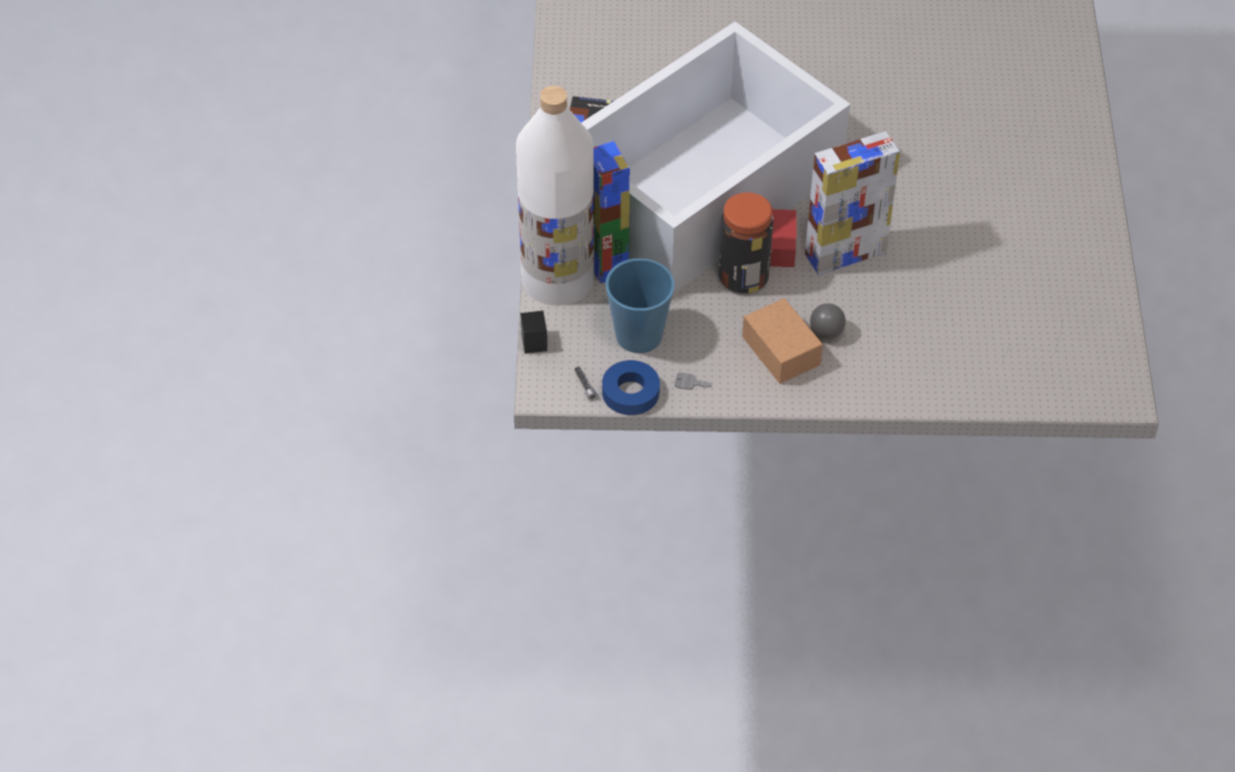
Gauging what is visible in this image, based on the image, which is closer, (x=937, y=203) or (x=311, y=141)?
(x=937, y=203)

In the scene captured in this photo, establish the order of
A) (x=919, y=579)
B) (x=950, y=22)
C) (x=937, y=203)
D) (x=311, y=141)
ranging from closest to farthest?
(x=937, y=203) < (x=950, y=22) < (x=919, y=579) < (x=311, y=141)

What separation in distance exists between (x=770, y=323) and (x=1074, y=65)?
25.08 inches

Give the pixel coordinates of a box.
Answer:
[851,202]

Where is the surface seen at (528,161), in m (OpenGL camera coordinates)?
(-0.101, 0.254, -2.765)

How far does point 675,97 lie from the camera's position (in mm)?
3060

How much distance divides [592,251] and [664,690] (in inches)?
32.07

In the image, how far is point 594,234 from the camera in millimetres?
2916

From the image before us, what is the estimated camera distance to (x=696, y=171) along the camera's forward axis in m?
3.077

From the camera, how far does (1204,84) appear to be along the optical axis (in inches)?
166.65

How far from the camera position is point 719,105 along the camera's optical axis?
3.148 m

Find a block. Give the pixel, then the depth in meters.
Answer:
(783,238), 2.967 meters

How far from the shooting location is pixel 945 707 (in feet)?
11.326

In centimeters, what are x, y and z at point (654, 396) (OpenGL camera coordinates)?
(4.3, -1.2, -283.2)

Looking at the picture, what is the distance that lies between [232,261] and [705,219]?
129.4 cm

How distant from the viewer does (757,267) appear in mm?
2915

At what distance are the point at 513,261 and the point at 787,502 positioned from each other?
641 millimetres

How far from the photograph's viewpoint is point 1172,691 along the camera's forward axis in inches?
136.64

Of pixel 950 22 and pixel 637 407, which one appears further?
pixel 950 22
